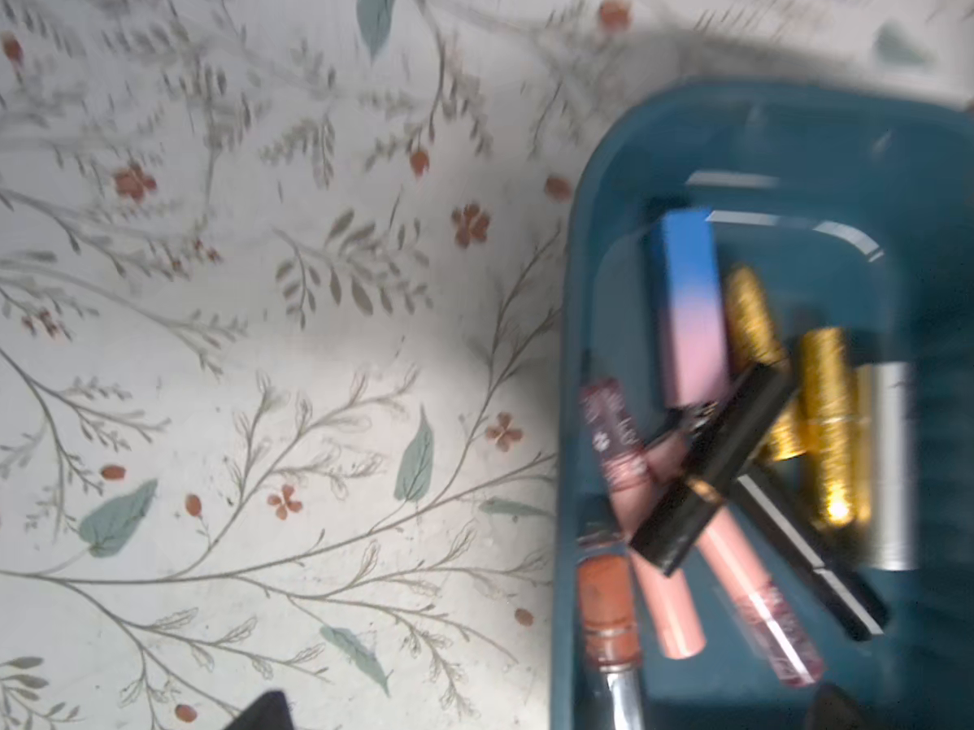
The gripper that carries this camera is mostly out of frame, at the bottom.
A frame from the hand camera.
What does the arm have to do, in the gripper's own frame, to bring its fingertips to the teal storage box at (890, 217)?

0.136m to the right, 0.053m up, 0.161m forward

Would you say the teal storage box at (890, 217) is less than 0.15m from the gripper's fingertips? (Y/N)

N

